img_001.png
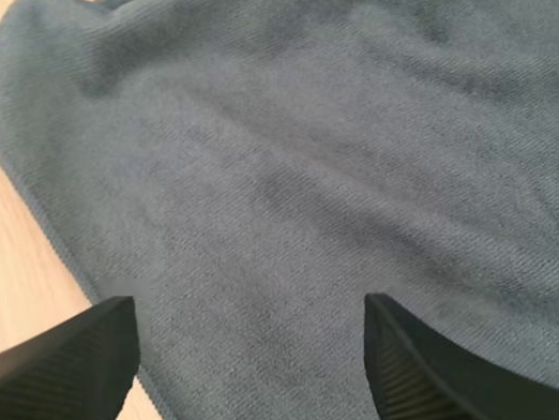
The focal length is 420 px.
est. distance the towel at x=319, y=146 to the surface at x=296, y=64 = 5.3 cm
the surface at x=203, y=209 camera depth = 22.2 cm
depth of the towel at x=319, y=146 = 23.2 cm
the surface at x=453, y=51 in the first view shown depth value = 24.6 cm
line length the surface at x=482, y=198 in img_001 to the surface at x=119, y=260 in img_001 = 19.5 cm
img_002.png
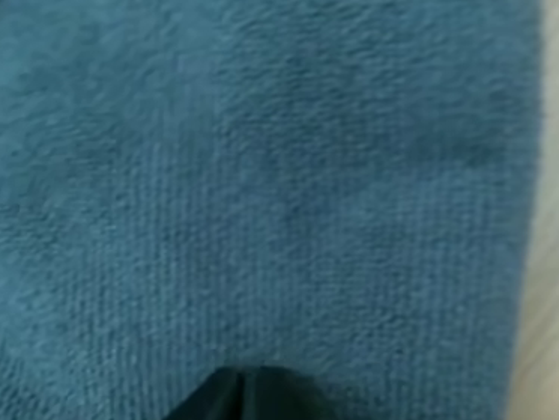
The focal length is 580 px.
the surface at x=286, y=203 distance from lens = 11.4 cm
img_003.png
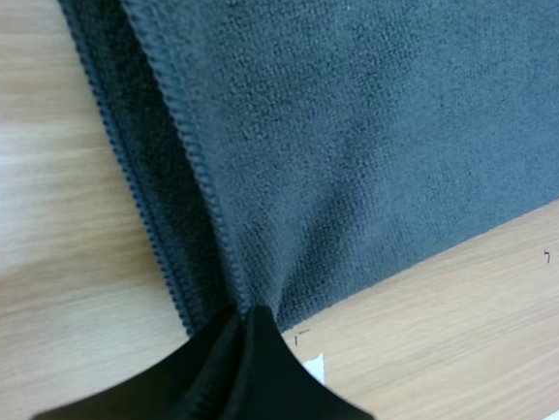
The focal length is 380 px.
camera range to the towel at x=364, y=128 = 14.1 cm
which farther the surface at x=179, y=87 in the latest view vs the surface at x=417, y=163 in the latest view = the surface at x=417, y=163 in the latest view
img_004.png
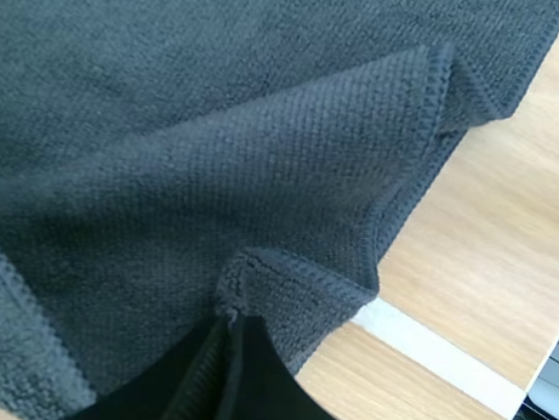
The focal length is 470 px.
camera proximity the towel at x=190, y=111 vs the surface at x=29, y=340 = the surface at x=29, y=340
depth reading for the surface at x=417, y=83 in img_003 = 14.7 cm
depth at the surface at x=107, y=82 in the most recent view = 15.2 cm
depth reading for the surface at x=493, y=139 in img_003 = 16.9 cm
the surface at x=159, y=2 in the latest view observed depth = 15.1 cm
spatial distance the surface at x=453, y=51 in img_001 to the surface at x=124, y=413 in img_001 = 26.7 cm
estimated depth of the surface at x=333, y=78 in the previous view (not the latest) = 13.3 cm
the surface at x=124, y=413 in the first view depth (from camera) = 20.0 cm
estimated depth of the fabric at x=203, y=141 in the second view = 12.1 cm
